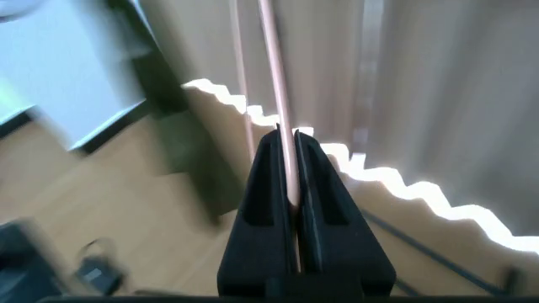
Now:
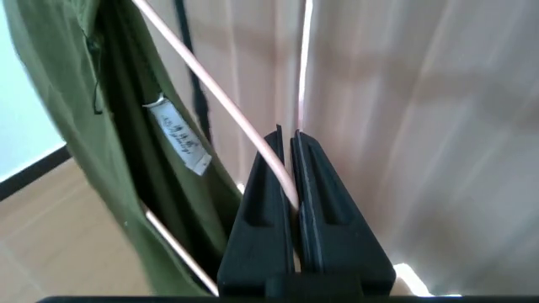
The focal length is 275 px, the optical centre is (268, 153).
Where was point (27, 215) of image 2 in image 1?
[127, 153]
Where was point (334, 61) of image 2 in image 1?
out of view
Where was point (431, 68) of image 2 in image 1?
out of view
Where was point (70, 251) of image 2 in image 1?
[162, 182]
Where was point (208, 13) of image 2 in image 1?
out of view
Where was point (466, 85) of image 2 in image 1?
out of view
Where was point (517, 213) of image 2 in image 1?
out of view
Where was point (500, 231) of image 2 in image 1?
out of view
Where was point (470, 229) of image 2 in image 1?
out of view
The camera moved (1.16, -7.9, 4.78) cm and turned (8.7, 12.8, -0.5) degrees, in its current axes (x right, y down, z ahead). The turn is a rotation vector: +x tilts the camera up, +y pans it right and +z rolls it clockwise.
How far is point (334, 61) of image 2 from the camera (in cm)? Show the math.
Same point in image 1: out of view, so can't triangulate
Depth ~ 62.4 cm
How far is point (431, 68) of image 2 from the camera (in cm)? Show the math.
Same point in image 1: out of view, so can't triangulate
Depth ~ 54.8 cm
